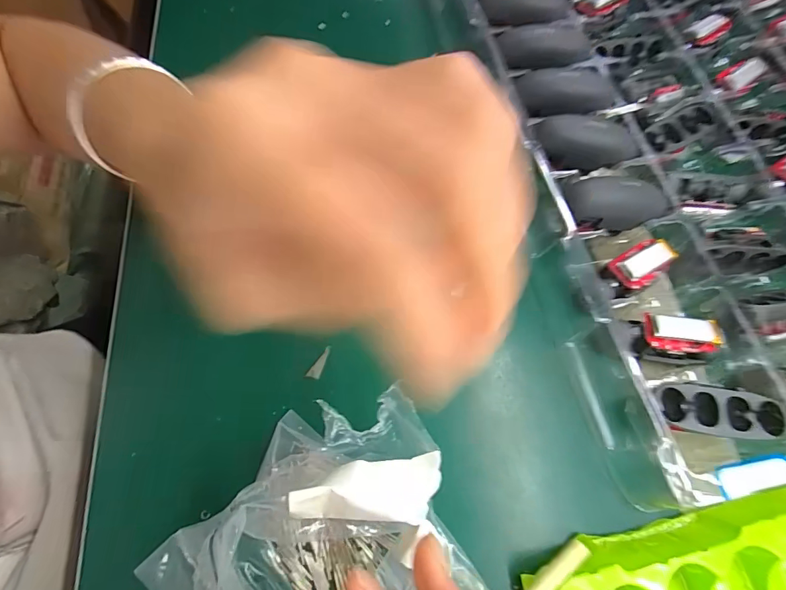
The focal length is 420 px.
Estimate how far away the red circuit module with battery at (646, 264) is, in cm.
24.0
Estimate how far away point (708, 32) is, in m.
0.321
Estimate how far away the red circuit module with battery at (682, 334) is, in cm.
22.3
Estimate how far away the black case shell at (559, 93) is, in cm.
27.2
